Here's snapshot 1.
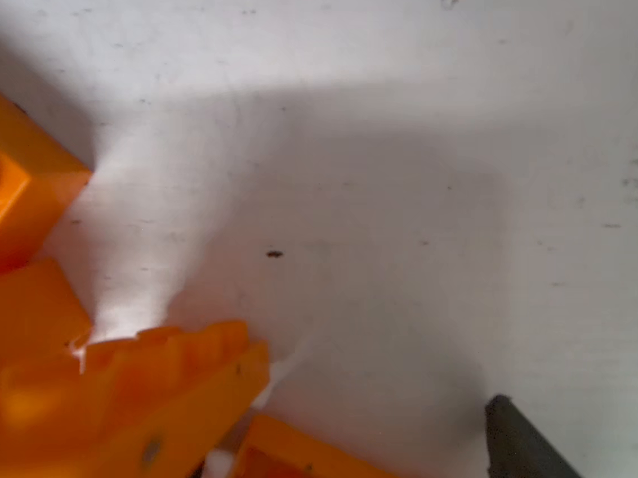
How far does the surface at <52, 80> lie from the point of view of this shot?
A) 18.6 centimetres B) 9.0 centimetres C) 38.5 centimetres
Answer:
B) 9.0 centimetres
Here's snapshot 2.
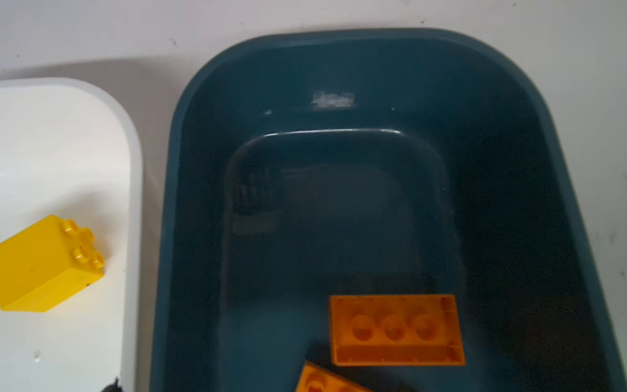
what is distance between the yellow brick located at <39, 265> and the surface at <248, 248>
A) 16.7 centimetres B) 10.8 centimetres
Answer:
B) 10.8 centimetres
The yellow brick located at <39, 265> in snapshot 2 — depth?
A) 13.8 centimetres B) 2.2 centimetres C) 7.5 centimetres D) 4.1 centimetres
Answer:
A) 13.8 centimetres
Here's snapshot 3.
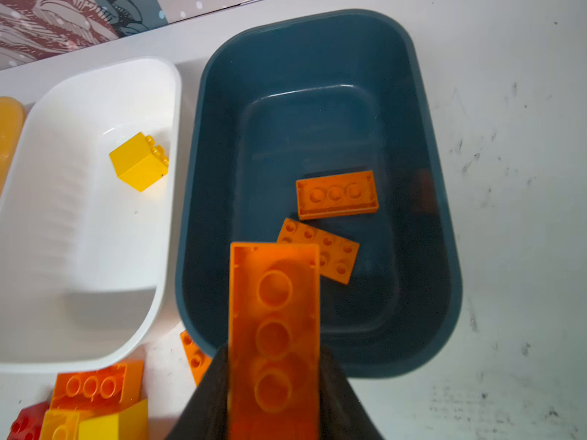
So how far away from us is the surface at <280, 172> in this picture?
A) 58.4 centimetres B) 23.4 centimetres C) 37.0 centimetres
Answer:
B) 23.4 centimetres
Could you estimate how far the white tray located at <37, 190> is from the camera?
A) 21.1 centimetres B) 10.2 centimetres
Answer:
A) 21.1 centimetres
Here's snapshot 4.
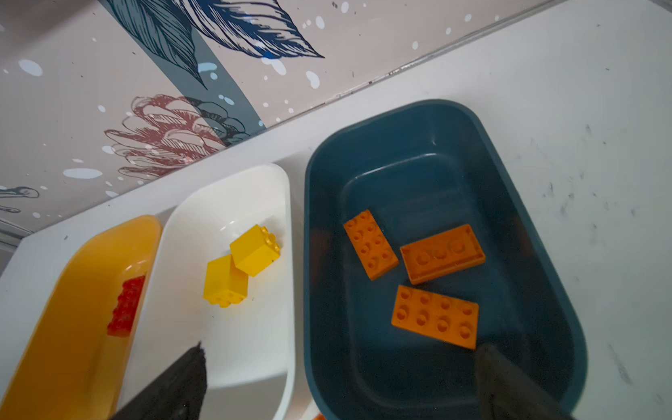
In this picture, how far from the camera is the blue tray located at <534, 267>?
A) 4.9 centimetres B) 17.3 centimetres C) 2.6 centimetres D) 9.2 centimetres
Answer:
B) 17.3 centimetres
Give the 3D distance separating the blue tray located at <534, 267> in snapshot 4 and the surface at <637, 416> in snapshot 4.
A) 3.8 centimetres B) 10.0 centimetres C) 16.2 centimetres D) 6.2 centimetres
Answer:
B) 10.0 centimetres
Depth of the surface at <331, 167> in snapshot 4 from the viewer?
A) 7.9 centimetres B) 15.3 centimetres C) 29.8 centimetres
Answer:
C) 29.8 centimetres
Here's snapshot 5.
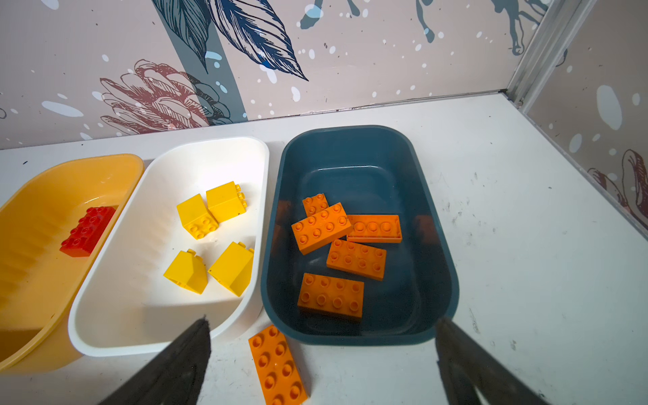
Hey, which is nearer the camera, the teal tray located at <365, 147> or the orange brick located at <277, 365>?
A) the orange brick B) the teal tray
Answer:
A) the orange brick
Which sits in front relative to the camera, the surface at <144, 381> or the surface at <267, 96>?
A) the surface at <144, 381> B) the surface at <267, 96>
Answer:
A) the surface at <144, 381>
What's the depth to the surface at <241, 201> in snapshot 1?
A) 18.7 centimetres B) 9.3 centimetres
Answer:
B) 9.3 centimetres
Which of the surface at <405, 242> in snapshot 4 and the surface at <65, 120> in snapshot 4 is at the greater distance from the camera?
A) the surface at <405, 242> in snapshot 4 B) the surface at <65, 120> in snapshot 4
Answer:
B) the surface at <65, 120> in snapshot 4
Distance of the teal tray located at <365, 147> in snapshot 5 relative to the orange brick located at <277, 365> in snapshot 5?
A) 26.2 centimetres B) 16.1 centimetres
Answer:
A) 26.2 centimetres
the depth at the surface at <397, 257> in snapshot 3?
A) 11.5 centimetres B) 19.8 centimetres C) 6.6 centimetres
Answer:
B) 19.8 centimetres
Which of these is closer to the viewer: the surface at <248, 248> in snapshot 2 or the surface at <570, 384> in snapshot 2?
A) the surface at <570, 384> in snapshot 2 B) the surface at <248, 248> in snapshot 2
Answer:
A) the surface at <570, 384> in snapshot 2
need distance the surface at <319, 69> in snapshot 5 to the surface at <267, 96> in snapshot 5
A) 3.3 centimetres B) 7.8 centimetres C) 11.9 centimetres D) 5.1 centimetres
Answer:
C) 11.9 centimetres
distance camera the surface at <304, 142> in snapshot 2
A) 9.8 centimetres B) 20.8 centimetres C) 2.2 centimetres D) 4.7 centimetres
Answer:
B) 20.8 centimetres
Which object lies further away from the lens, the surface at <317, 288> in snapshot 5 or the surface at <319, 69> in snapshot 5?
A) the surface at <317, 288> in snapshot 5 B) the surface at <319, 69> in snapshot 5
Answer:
B) the surface at <319, 69> in snapshot 5
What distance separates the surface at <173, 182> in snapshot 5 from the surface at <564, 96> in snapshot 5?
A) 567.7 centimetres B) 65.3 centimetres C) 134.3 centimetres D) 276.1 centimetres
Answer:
B) 65.3 centimetres
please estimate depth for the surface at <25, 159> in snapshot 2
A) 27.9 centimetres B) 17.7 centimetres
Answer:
B) 17.7 centimetres
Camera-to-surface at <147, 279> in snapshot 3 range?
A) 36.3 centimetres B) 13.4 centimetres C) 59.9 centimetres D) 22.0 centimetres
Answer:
D) 22.0 centimetres
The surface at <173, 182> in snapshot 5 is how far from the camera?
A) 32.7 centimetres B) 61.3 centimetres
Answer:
A) 32.7 centimetres
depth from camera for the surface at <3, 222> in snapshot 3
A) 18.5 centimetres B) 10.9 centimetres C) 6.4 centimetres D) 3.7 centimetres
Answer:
A) 18.5 centimetres
